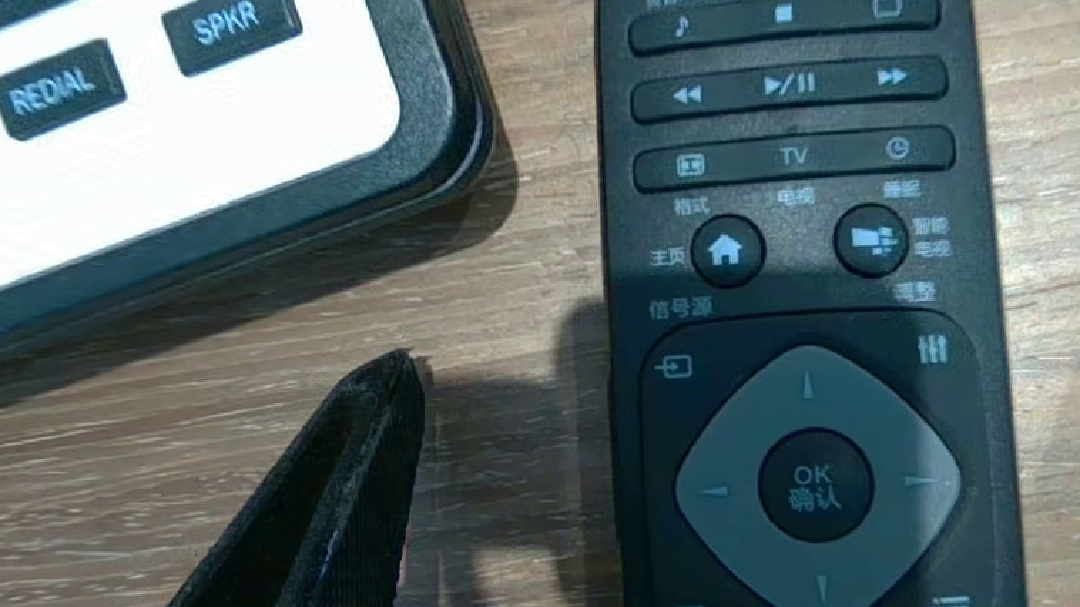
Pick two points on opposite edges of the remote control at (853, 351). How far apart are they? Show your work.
True size ≈ 4.6 cm
Endpoints: (612, 366), (1005, 343)
Apparent size = √((1005 - 612)² + (366 - 343)²) = 394 px
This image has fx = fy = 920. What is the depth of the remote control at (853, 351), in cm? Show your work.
Distance = focal length × true size / apparent size = 920 × 4.6 / 394 = 10.7 cm
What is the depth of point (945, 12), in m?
0.110
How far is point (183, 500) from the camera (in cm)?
13.3
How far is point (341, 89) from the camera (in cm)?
11.4
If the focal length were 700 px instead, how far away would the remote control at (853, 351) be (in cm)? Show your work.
Distance = focal length × true size / apparent size = 700 × 4.6 / 394 = 8.2 cm
